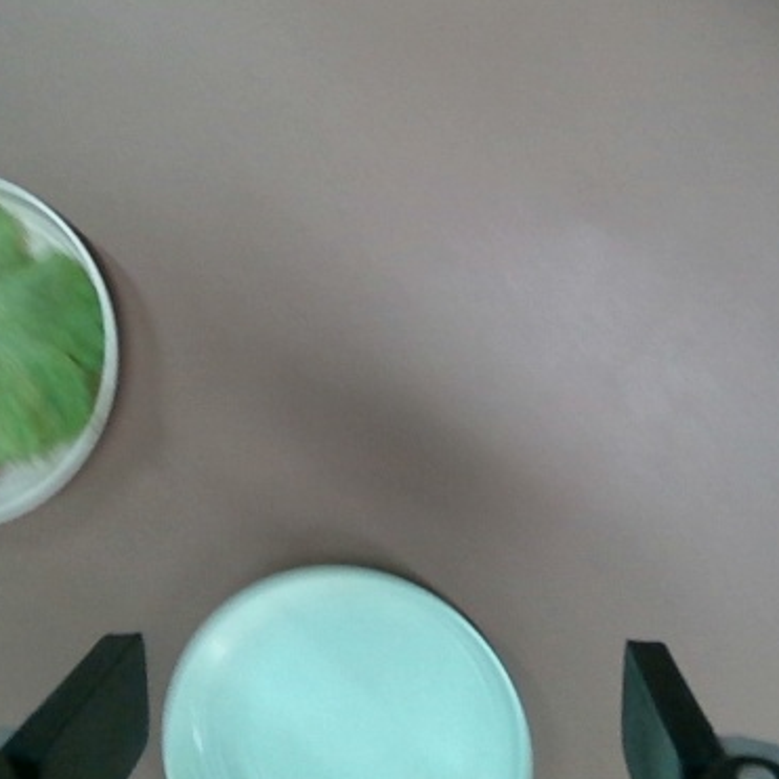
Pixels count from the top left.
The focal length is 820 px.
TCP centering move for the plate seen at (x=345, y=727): Left: 0.043m; down: 0.175m.
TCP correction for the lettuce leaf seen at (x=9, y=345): Left: 0.227m; up: 0.038m.
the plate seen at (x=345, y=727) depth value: 0.452m.
